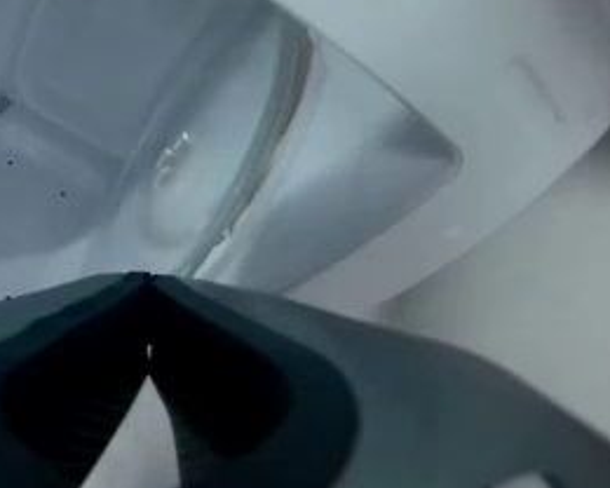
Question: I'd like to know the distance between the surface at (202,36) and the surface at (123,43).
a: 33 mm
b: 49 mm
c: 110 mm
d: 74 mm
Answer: d: 74 mm

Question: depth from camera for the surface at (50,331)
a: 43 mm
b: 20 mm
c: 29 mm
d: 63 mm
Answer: d: 63 mm

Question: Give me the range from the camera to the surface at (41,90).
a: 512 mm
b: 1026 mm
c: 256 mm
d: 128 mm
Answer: c: 256 mm

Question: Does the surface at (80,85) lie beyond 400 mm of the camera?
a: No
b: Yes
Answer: a: No

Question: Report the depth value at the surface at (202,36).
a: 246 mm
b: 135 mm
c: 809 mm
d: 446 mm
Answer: a: 246 mm

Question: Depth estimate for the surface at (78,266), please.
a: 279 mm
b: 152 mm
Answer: a: 279 mm

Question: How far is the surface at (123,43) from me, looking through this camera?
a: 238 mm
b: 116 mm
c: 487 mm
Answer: a: 238 mm

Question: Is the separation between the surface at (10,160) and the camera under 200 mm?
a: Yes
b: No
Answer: b: No

